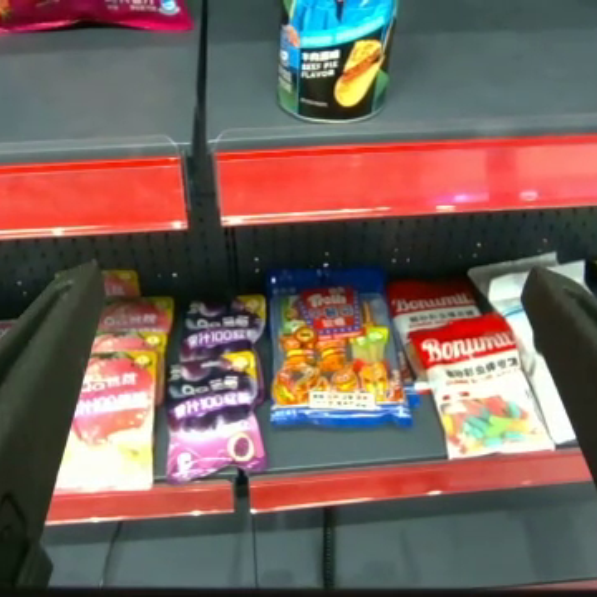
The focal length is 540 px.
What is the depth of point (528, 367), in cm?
65.7
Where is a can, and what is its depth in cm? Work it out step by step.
Position in the image: (337, 32)
Opposite edges: (280, 58), (388, 62)
Span in pixels = sqrt((388 - 280)^2 + (62 - 58)^2) = 108 px
Physical span ≈ 5.8 cm
Depth = focal length * physical span / span in pixels = 540 * 5.8 / 108 = 29.0 cm
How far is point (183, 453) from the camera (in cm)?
59.8
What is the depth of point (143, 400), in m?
0.62
